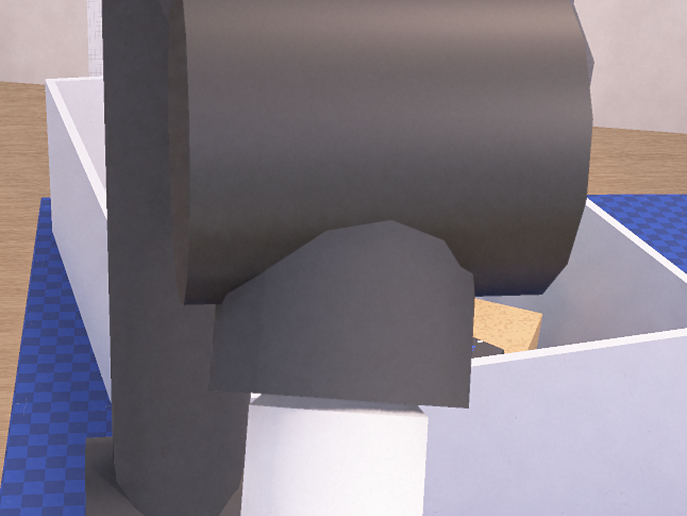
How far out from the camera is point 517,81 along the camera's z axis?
0.277 meters

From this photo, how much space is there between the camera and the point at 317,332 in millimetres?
273

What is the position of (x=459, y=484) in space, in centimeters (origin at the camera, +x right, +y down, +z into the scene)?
(7.8, 15.2, 78.3)

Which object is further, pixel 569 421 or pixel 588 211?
pixel 588 211

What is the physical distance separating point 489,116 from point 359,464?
0.088m

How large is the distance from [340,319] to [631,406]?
0.577 m

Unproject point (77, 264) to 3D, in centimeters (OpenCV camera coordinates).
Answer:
(-24.9, 0.6, 108.2)

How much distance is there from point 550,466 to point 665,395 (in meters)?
0.094

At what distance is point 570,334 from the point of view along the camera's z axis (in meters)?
1.025

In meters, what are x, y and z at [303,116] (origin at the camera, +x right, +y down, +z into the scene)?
(-0.009, -0.032, 0.265)

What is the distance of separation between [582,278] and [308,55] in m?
0.763

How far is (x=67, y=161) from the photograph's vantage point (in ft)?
3.514

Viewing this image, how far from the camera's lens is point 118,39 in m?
0.434

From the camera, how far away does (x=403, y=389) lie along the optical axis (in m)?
0.275

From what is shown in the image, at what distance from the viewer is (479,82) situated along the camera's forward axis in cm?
27.5

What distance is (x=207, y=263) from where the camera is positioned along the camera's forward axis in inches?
10.85

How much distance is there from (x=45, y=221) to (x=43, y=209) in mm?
34

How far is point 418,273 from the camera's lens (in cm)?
27.9
